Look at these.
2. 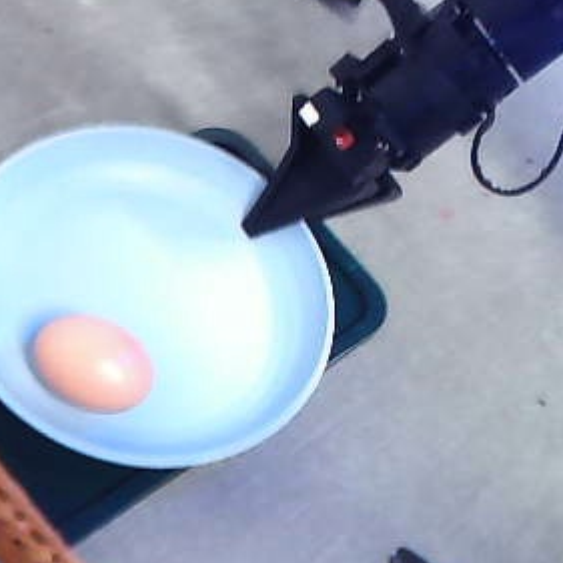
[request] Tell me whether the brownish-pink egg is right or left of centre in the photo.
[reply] left
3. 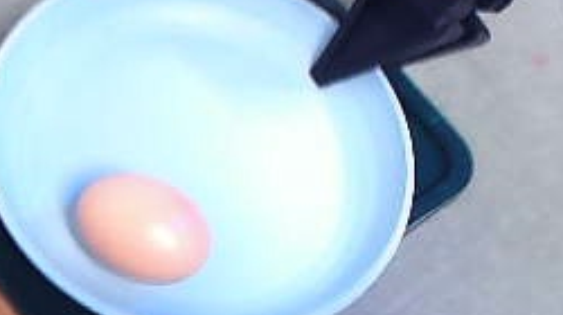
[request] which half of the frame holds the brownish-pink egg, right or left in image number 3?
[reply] left
